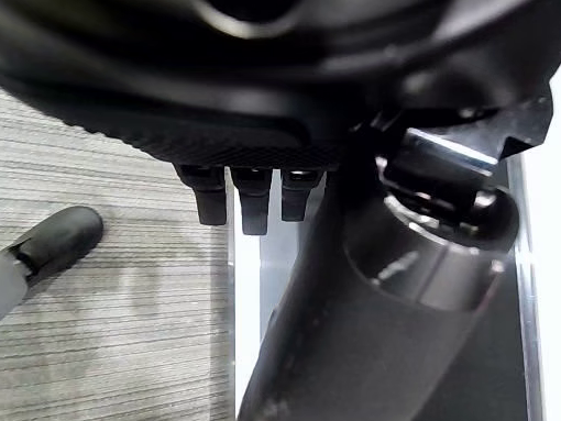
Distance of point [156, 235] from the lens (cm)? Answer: approximately 56.4 centimeters
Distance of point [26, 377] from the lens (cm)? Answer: approximately 47.3 centimeters
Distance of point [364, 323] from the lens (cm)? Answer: approximately 6.4 centimeters
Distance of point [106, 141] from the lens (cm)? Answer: approximately 55.1 centimeters
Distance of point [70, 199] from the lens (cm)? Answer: approximately 52.2 centimeters
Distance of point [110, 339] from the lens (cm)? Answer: approximately 51.8 centimeters
